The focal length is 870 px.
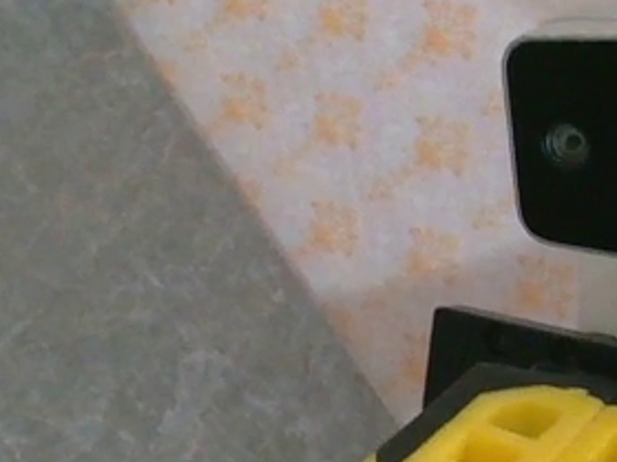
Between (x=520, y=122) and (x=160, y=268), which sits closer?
(x=520, y=122)

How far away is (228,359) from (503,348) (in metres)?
0.450

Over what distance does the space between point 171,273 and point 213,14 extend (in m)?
0.283

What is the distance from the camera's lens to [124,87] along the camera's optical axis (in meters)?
0.717

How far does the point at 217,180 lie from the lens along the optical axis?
0.742 meters

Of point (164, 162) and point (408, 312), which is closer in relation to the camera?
point (164, 162)

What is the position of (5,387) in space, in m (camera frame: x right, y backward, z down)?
(-0.157, -0.456, 0.082)

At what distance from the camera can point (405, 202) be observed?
2.430 ft

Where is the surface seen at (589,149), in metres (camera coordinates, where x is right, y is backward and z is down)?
(0.050, -0.153, -0.015)

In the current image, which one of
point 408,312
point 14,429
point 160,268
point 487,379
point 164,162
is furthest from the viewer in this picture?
point 408,312

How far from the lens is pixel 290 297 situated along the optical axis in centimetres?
71.7

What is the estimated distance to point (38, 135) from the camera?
0.597 metres

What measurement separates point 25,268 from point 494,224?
0.375m

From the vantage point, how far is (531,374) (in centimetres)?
15.4

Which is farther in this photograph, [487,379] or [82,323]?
[82,323]

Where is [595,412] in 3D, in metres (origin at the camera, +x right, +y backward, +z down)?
(0.047, -0.139, 0.029)

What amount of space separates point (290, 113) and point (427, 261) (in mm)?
178

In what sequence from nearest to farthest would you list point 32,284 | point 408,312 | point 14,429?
1. point 14,429
2. point 32,284
3. point 408,312

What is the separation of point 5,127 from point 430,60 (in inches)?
13.19

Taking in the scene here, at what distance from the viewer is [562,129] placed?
0.154 metres

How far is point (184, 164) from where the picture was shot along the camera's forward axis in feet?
2.349

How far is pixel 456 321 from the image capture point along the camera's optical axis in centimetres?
18.4

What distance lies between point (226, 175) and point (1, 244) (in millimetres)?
271
